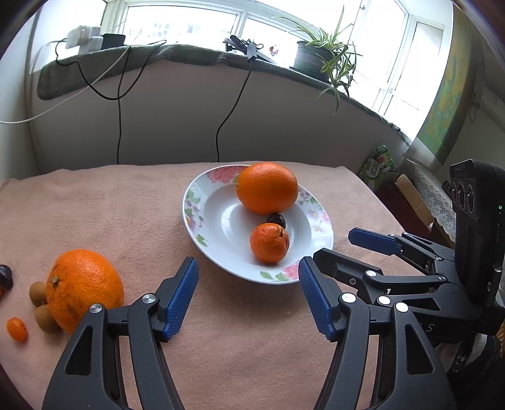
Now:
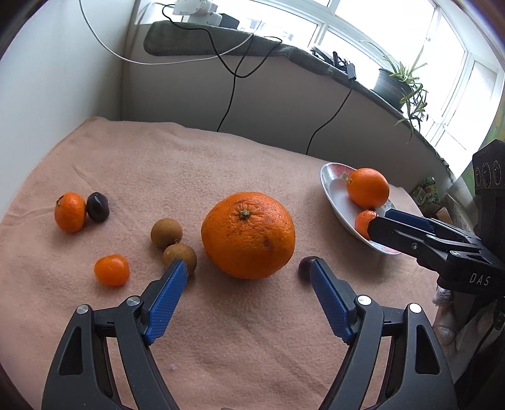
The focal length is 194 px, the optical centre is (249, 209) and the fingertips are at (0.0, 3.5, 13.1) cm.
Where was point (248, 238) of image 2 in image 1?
[58, 306]
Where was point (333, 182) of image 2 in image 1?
[217, 192]
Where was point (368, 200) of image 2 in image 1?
[266, 205]
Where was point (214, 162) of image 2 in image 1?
[82, 207]
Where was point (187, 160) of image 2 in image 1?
[60, 212]
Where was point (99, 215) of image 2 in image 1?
[5, 283]
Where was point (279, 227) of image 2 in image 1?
[77, 293]
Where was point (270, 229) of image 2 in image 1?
[70, 296]
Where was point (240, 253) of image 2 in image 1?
[58, 318]
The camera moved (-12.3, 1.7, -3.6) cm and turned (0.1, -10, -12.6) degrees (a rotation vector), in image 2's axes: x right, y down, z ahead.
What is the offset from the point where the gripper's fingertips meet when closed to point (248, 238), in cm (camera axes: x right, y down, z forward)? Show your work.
Same point in image 1: (58, 306)
Lens distortion: too large to triangulate
Depth ≈ 12.4 cm
Right of the camera = (x - centre x) * depth / focal length = (248 - 249) * 12.4 / 194 = -0.1 cm
Down from the camera = (y - centre y) * depth / focal length = (238 - 209) * 12.4 / 194 = 1.9 cm
Offset = (right, down, depth) - fingertips = (-0.1, 1.9, 12.4) - (0.0, 3.5, 13.1) = (-0.1, -1.6, -0.7) cm
Between the fingers? maybe
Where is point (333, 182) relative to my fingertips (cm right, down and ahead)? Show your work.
Same point in image 1: (217, 192)
Lens distortion: too large to triangulate
Depth ≈ 27.5 cm
Right of the camera ≈ 12.8 cm
Down from the camera ≈ -4.2 cm
Offset = (right, down, depth) - fingertips = (12.8, -4.2, 27.5) - (0.0, 3.5, 13.1) = (12.8, -7.7, 14.4) cm
Between the fingers? no
